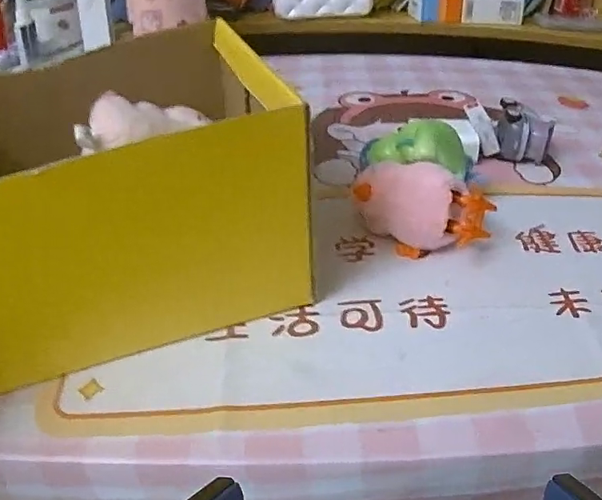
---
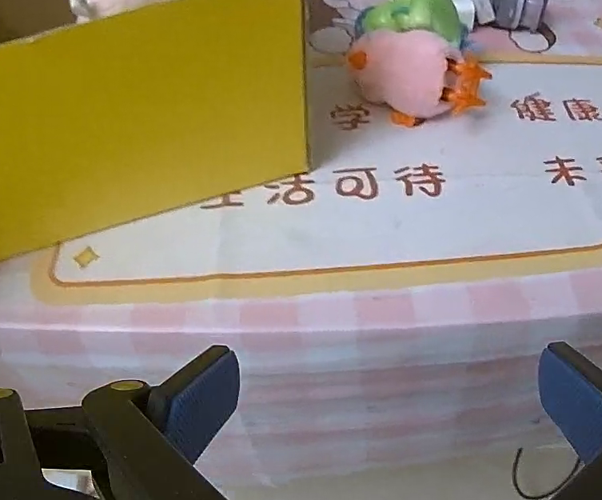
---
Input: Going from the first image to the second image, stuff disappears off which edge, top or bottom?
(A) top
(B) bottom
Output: A
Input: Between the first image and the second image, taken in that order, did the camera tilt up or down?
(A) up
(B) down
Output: B
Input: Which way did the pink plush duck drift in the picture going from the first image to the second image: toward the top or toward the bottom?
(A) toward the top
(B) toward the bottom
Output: A
